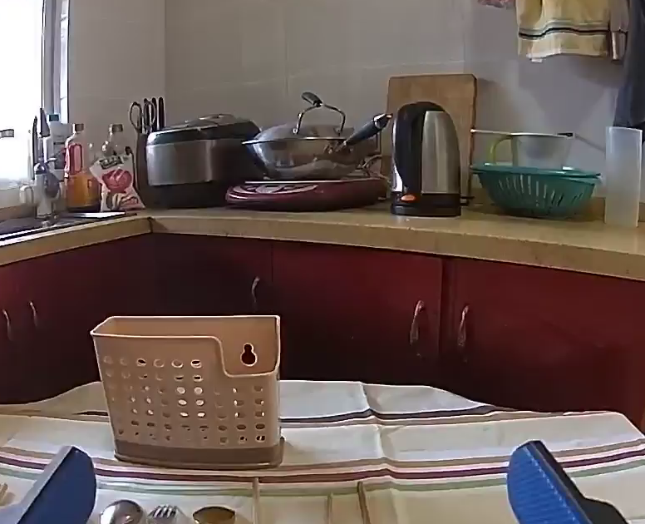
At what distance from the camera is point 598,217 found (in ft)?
3.566

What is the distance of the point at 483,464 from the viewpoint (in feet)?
1.606

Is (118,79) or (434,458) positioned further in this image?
(118,79)

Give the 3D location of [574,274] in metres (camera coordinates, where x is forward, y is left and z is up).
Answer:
(0.720, -0.390, -0.011)

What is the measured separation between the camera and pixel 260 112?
168.7 centimetres

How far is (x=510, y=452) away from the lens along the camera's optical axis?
1.665ft

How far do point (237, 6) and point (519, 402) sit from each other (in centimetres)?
158.2

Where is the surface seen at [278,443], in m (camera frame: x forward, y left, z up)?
(0.505, 0.045, -0.188)

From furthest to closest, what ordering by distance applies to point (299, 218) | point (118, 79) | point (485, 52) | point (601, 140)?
1. point (118, 79)
2. point (485, 52)
3. point (601, 140)
4. point (299, 218)

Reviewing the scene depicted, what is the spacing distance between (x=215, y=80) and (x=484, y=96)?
3.210 ft

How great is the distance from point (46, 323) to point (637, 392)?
1.127 m

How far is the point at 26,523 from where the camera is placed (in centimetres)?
7.3

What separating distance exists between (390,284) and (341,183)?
0.361m

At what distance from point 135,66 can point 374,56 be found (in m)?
0.942

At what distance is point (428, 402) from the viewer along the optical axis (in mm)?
669

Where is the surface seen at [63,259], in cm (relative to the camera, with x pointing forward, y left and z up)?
(98.3, 54.6, 1.3)

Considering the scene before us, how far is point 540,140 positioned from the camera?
1.051 m

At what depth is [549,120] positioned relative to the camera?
3.957 ft

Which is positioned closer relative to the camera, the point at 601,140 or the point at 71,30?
the point at 601,140

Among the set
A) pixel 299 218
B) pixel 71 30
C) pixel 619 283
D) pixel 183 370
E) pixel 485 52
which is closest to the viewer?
pixel 183 370

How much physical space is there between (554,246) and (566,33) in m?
0.652

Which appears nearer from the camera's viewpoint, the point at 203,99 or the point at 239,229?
the point at 239,229

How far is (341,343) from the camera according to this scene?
0.959 meters
